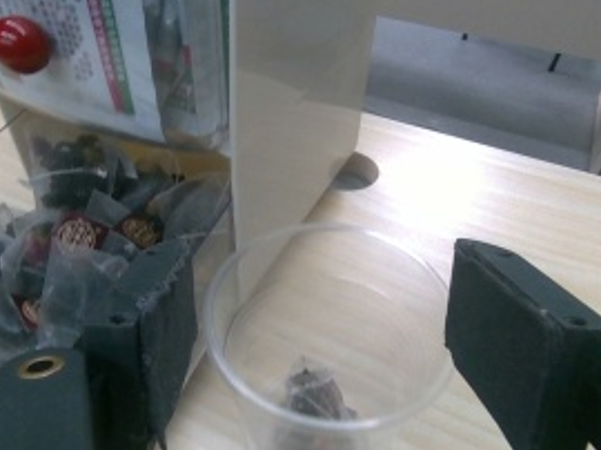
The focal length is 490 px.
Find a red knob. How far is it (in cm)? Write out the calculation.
Position in the image: (16, 38)
Opposite edges: (20, 16), (20, 72)
Size in the image = 72 − 16 = 56 px
Actual size ≈ 1.6 cm
Depth = focal length × actual size ÷ size in the image = 490 × 1.6 ÷ 56 = 14.0 cm
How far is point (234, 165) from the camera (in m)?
0.171
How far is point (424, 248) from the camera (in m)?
0.287
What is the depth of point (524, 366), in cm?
7.5
